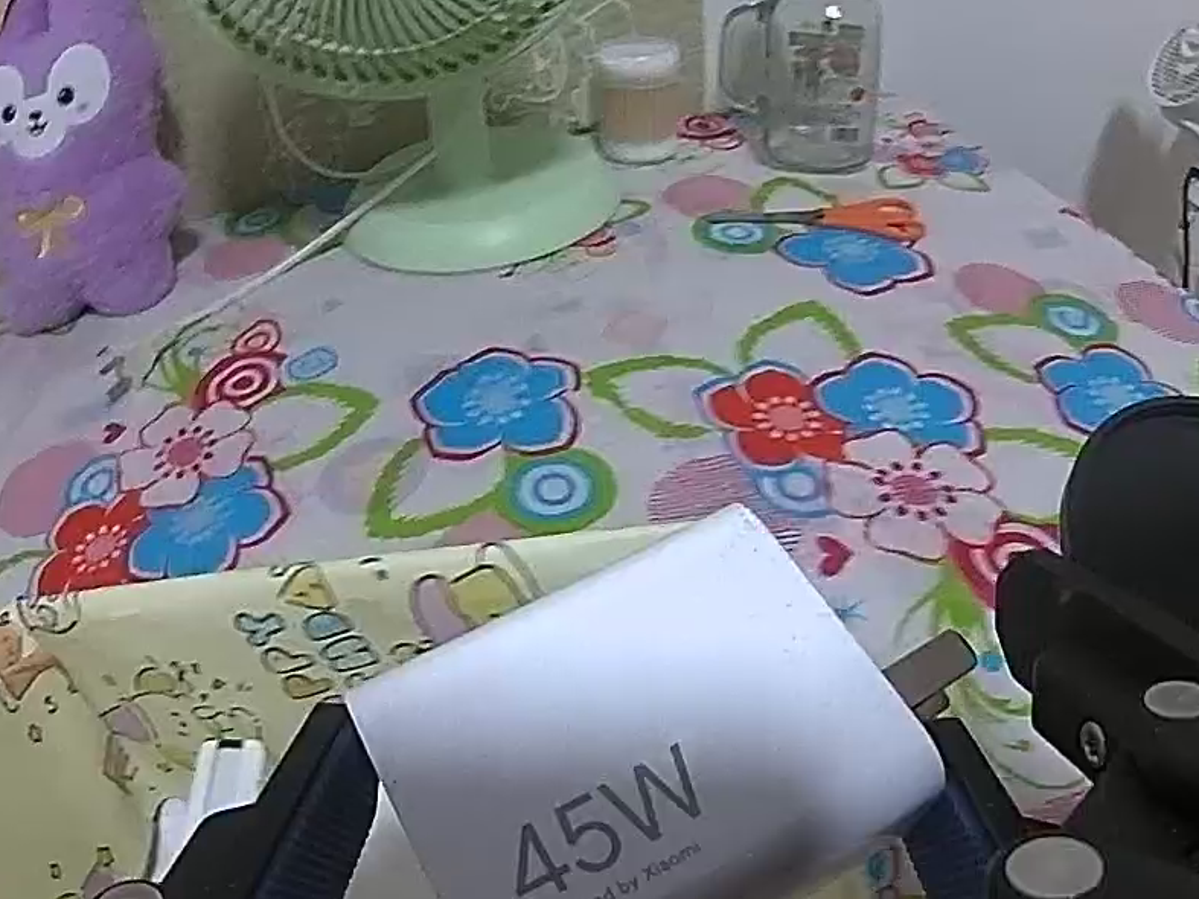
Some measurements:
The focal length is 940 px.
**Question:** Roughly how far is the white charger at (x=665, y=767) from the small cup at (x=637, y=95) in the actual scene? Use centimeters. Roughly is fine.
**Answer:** ~56 cm

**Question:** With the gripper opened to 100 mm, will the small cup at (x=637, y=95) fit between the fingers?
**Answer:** yes

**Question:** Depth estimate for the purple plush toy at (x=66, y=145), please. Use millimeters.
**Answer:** ~440 mm

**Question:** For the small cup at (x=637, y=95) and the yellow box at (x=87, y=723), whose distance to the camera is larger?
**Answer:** the small cup

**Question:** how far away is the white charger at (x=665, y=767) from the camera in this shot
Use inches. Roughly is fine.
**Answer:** ~4 in

